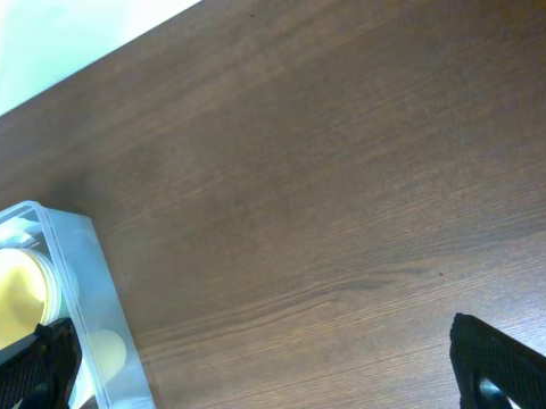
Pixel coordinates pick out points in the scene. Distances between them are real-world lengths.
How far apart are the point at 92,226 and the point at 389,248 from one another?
37.8cm

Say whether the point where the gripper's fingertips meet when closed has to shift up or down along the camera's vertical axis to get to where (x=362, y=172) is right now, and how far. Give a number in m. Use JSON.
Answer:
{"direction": "up", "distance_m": 0.071}

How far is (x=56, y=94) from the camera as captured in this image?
0.526 metres

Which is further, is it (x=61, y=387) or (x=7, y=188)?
(x=7, y=188)

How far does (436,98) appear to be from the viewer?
0.407 metres

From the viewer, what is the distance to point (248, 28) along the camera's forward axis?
466mm

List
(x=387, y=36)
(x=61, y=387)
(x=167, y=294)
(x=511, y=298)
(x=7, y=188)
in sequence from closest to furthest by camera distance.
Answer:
(x=61, y=387)
(x=511, y=298)
(x=387, y=36)
(x=167, y=294)
(x=7, y=188)

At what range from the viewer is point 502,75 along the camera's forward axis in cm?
39.5

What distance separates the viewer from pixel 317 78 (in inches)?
17.30

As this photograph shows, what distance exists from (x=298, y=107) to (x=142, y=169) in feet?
0.715

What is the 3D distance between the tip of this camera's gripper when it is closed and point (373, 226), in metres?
0.334

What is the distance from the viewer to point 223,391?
1.404ft

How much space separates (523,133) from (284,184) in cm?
25.2

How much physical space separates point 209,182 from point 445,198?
0.879 ft

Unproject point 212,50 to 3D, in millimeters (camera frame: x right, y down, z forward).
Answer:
(-79, -200, 475)

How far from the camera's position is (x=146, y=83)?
49.2cm

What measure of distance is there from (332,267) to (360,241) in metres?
0.042

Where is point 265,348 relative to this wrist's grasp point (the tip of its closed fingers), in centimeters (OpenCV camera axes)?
(-0.4, 13.0, 32.7)

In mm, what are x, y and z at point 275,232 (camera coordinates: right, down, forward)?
(3, 33, 433)

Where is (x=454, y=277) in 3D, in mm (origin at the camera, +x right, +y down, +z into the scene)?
(186, 75, 386)

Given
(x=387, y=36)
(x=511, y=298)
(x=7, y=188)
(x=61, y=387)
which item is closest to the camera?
(x=61, y=387)

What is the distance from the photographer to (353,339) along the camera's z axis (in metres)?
0.402

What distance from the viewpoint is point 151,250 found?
0.466 meters

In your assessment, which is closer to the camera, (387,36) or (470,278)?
(470,278)

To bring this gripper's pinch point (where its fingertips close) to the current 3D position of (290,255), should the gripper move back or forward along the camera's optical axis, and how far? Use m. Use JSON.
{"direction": "forward", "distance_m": 0.331}

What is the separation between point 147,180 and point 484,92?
40.5 cm

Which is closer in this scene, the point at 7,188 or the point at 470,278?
the point at 470,278
